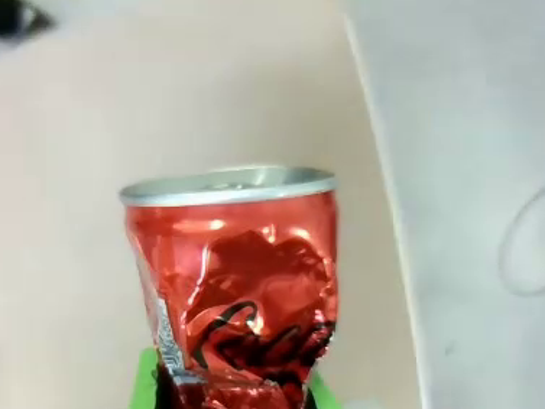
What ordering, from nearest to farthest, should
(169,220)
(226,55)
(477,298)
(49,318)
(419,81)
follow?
(169,220), (226,55), (49,318), (419,81), (477,298)

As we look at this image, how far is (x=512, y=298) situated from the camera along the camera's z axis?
1298mm

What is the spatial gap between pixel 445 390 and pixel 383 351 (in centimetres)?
114.0

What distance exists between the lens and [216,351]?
0.374ft

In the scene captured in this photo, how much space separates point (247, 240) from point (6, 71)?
0.860 ft

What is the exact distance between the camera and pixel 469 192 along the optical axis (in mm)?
1230

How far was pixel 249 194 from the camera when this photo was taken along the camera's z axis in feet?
0.362

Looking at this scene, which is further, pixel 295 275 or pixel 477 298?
pixel 477 298

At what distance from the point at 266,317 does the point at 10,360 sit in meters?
0.313

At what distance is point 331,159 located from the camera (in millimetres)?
324

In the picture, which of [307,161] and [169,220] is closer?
[169,220]

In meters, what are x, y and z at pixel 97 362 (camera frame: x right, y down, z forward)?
(-0.123, 0.111, 0.348)

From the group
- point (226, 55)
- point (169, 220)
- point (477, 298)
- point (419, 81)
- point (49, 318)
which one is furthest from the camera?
point (477, 298)

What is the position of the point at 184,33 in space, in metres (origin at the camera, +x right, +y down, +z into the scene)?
(-0.050, -0.102, 0.300)

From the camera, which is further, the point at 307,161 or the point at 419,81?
the point at 419,81

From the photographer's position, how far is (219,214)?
110 mm

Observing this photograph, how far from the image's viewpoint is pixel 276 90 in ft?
1.025

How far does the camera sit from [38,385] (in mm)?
351

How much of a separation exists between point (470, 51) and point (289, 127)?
3.307ft

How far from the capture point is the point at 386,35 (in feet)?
3.743

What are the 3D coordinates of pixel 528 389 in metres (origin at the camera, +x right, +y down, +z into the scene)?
(0.767, 0.516, 1.366)

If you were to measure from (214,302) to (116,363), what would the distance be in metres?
0.271

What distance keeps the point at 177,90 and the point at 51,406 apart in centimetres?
25.2
